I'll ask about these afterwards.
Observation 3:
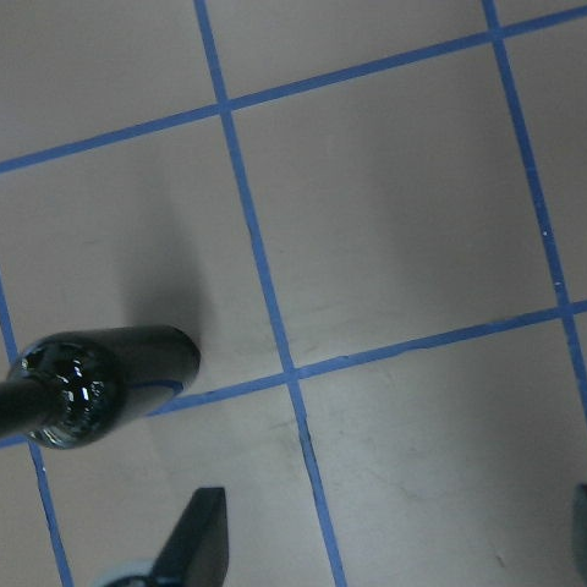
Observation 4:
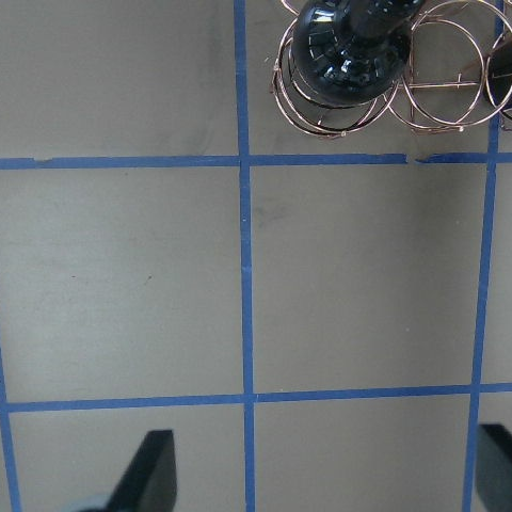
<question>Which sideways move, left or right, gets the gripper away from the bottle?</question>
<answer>Left.</answer>
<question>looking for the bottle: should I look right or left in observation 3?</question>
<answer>Left.</answer>
